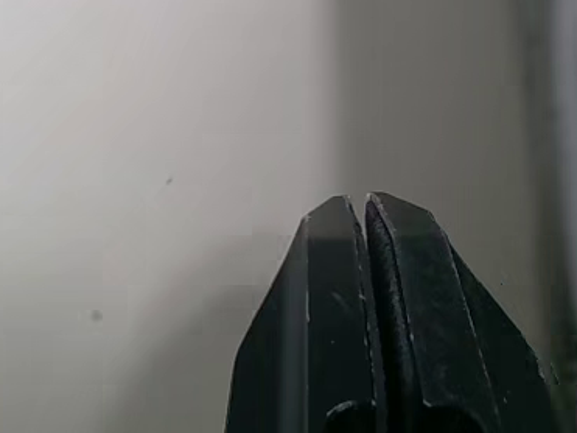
**Question:** Could you estimate how far the surface at [276, 320] is from the camera? (in metres)
**Answer:** 0.069

**Question:** Could you estimate how far the surface at [381, 217] is from the camera? (in metres)
**Answer:** 0.081

**Question:** Could you estimate how far the surface at [347, 31] is from the camera? (in metres)
**Answer:** 0.144

**Question:** Could you estimate how far the surface at [98, 330] is from the camera? (in metres)
**Answer:** 0.127

**Question:** Could you estimate how far the surface at [302, 50] is from the camera? (in metres)
**Answer:** 0.144

**Question:** Could you estimate how far the surface at [391, 301] is from the camera? (in metres)
**Answer:** 0.070

